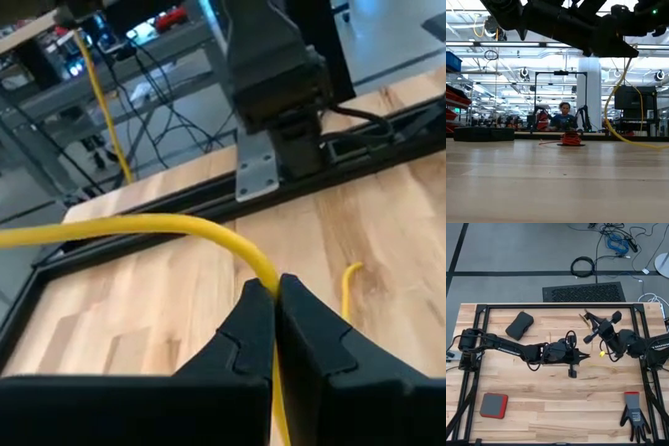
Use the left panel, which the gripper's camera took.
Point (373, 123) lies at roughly 44.0 centimetres from the camera.
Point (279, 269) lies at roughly 36.7 centimetres from the camera.
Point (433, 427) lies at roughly 3.4 centimetres from the camera.
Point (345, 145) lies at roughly 43.0 centimetres from the camera.
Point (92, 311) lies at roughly 44.5 centimetres from the camera.
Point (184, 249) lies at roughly 45.6 centimetres from the camera.
